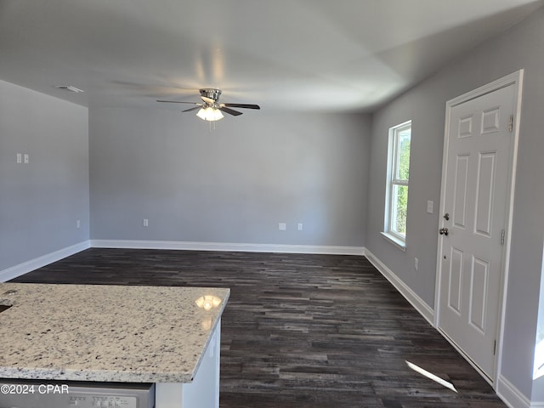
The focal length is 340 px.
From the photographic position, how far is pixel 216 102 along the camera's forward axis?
3879 millimetres

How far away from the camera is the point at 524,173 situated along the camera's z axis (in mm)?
1986

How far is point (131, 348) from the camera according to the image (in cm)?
94

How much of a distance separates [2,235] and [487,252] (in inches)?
196

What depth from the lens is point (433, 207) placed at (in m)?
3.20

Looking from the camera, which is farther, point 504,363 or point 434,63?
point 434,63

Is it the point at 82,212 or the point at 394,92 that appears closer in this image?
the point at 394,92

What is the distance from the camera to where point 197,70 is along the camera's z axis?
3287 mm

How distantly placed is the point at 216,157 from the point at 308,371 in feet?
13.5

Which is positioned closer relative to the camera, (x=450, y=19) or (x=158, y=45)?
(x=450, y=19)

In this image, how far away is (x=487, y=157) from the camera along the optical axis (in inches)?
93.1

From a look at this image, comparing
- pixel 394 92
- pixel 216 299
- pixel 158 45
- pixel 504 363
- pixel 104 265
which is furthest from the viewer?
pixel 104 265

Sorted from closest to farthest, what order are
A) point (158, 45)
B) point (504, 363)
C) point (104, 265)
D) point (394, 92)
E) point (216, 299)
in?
point (216, 299), point (504, 363), point (158, 45), point (394, 92), point (104, 265)

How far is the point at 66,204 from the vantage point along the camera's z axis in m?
5.24

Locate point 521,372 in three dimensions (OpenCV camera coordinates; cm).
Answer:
(146, 99, 198)

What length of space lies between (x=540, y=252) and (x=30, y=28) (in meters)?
3.59

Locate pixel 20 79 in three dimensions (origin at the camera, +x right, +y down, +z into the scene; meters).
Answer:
(-2.85, -1.41, 3.83)

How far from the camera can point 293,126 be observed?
18.8 ft

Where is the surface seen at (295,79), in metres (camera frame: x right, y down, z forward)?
(0.25, -1.32, 3.57)

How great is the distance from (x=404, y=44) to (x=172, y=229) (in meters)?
4.66

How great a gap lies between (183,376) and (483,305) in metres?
2.34

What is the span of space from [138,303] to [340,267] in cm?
413

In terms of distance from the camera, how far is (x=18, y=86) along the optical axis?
13.6 feet
